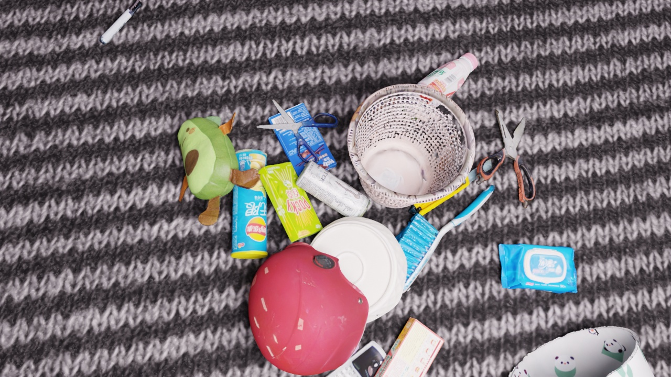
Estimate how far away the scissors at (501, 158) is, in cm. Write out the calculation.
Edge pixels: (524, 118), (524, 207)
True span parallel to the image plane ≈ 19.2 cm
Span in pixels = 207 − 118 = 89 px
Focal length ≈ 480 px
Depth = focal length × true span ÷ span in pixels = 480 × 19.2 ÷ 89 = 103.6 cm
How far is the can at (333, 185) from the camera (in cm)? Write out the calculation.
Edge pixels: (302, 171), (365, 212)
True span parallel to the image plane ≈ 15.1 cm
Span in pixels = √((365 − 302)² + (212 − 171)²) = 75 px
Depth = focal length × true span ÷ span in pixels = 480 × 15.1 ÷ 75 = 96.6 cm
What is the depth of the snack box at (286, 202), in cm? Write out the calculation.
Edge pixels: (272, 164), (307, 236)
True span parallel to the image plane ≈ 16.0 cm
Span in pixels = √((307 − 272)² + (236 − 164)²) = 80 px
Depth = focal length × true span ÷ span in pixels = 480 × 16.0 ÷ 80 = 96.0 cm
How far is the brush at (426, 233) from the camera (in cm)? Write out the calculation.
Edge pixels: (494, 186), (403, 288)
True span parallel to the image plane ≈ 27.8 cm
Span in pixels = √((494 − 403)² + (288 − 186)²) = 137 px
Depth = focal length × true span ÷ span in pixels = 480 × 27.8 ÷ 137 = 97.4 cm
